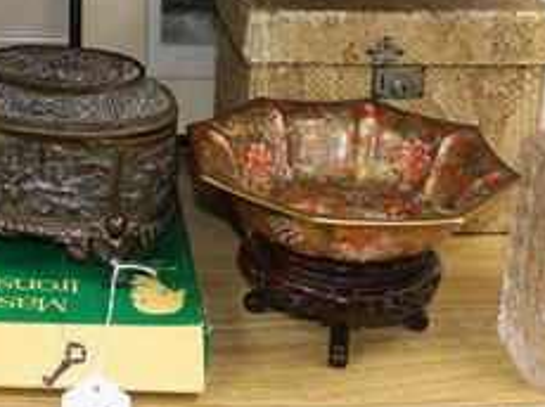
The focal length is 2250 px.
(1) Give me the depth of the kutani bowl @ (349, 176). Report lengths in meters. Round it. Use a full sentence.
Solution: The camera is separated from the kutani bowl @ (349, 176) by 1.6 m.
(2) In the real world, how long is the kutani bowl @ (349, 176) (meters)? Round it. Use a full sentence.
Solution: The real-world length of the kutani bowl @ (349, 176) comes to approximately 0.2 m.
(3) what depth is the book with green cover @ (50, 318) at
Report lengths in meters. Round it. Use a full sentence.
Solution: The book with green cover @ (50, 318) appears at a camera distance of 1.5 m.
